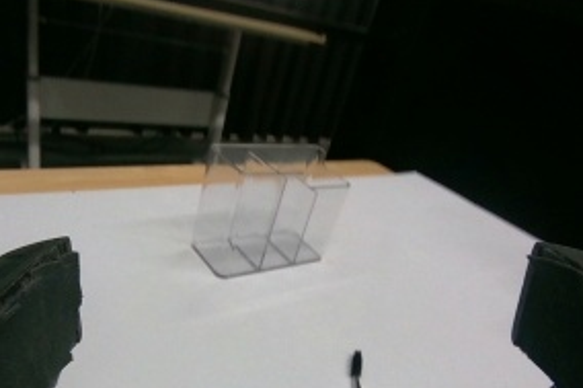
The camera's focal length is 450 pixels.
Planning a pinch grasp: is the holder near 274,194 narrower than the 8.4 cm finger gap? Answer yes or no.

no

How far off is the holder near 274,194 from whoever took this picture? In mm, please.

372 mm

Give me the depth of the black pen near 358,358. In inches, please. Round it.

13 in

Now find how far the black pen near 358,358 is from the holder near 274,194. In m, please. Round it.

0.15 m

